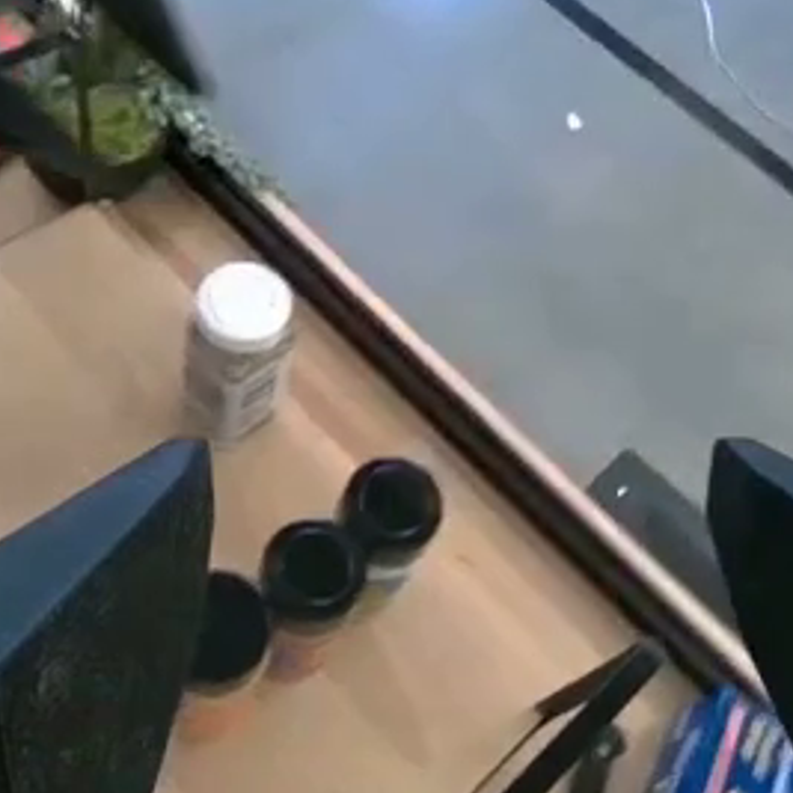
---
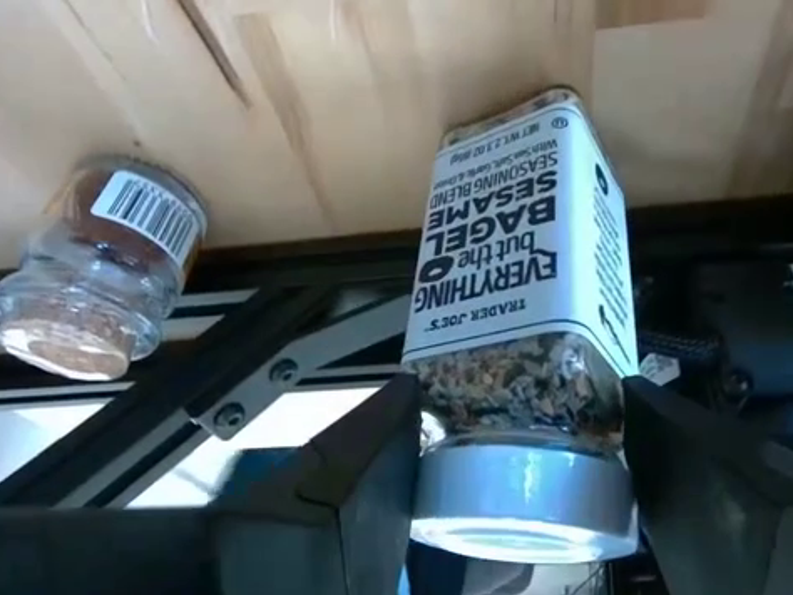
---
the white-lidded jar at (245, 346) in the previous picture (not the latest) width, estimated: 47 mm
